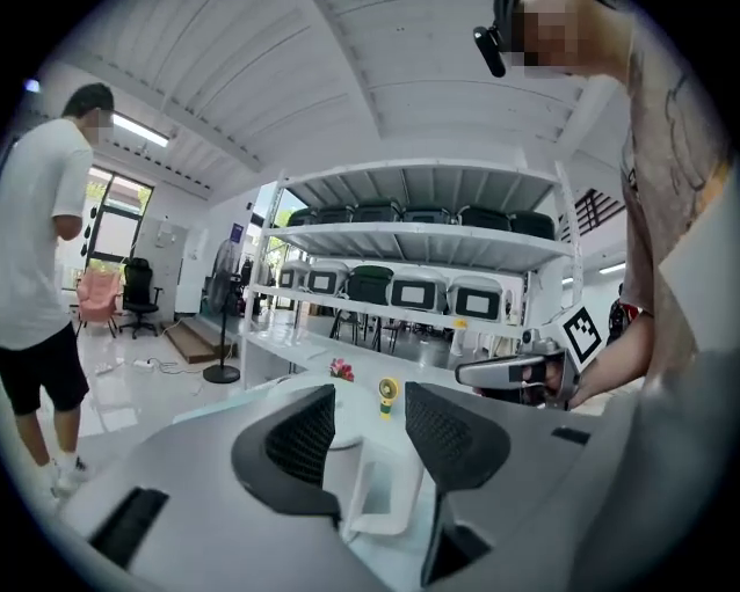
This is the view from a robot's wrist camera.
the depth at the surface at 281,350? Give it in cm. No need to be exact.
101 centimeters
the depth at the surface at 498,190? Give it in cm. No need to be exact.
88 centimeters
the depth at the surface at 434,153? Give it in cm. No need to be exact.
141 centimeters
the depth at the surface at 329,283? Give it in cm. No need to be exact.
112 centimeters
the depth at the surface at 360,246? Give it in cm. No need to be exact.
129 centimeters
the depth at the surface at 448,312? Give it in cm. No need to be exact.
93 centimeters
